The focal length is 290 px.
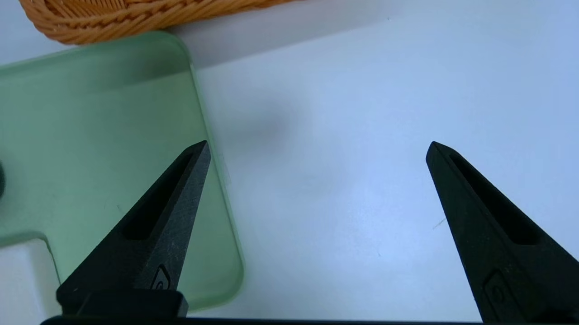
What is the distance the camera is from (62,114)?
0.929 ft

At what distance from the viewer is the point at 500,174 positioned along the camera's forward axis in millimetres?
292

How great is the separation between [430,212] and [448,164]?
212mm

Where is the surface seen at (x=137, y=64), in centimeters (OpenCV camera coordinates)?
(-15.0, -9.7, 28.4)

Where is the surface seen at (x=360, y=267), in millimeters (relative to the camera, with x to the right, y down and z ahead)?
(68, 103, 291)

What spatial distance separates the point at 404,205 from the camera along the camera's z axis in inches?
11.46

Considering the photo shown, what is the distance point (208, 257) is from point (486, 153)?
0.967 ft

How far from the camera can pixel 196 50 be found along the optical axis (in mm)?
286

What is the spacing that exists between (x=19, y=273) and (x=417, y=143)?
385 mm

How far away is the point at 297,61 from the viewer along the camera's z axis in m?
0.29

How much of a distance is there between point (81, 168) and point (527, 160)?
44.3cm

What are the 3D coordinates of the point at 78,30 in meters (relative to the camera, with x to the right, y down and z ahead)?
(-0.146, -0.092, 0.199)

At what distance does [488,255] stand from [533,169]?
28.6 centimetres

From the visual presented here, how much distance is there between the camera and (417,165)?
291mm

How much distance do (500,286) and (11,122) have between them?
393 millimetres

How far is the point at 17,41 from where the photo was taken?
11.14 inches

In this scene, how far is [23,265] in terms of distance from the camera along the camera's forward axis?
0.26 m

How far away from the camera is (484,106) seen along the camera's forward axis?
0.955ft
